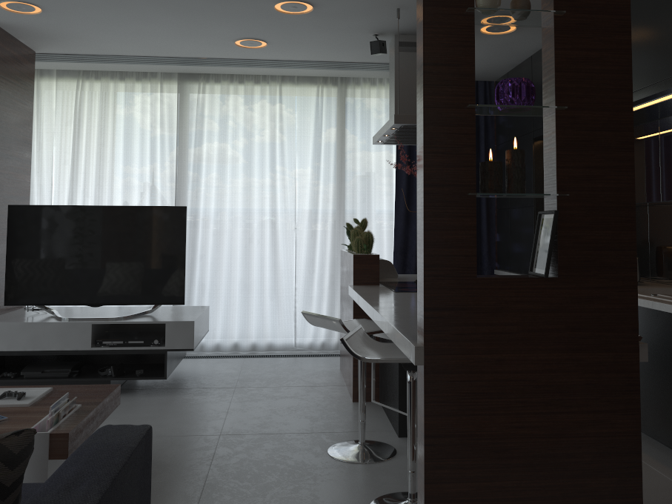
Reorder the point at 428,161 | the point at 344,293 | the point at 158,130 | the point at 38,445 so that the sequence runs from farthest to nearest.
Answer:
the point at 158,130
the point at 344,293
the point at 38,445
the point at 428,161

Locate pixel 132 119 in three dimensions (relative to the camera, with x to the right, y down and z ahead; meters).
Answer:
(-1.87, -1.22, 5.98)

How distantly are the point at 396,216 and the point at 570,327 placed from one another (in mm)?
3979

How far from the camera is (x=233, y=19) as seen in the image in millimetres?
4333

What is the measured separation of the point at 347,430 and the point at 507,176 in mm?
2117

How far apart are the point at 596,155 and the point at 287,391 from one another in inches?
122

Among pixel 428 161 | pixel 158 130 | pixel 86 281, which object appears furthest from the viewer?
pixel 158 130

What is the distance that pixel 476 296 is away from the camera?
215cm

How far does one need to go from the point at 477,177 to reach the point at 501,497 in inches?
172

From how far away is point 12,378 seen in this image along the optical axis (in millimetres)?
4499

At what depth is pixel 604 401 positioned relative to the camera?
220 centimetres

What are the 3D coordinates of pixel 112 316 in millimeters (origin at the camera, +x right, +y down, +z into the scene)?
(-1592, 451, 4776)

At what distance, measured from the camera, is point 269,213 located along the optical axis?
610cm

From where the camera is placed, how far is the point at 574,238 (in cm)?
217

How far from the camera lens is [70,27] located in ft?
14.9

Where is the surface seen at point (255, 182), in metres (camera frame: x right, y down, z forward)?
(-0.75, -0.65, 6.10)

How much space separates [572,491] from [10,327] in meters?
3.70

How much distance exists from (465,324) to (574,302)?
37 centimetres

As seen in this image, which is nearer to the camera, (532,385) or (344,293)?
(532,385)

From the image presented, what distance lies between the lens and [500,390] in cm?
217

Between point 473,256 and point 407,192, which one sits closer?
point 473,256

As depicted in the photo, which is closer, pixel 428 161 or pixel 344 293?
pixel 428 161

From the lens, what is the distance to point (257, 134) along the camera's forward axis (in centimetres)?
608
